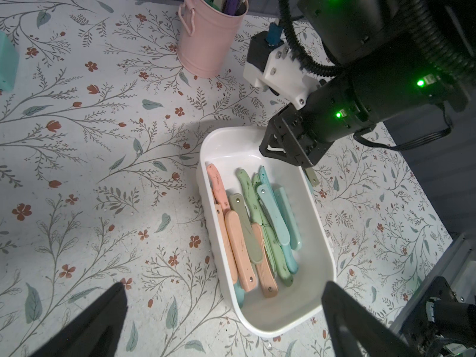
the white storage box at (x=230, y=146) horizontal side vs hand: right
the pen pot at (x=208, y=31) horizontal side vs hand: left
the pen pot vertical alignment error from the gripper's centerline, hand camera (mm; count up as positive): 138
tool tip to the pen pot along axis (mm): 308
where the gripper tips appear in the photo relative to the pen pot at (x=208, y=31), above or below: below
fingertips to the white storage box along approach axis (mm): 244
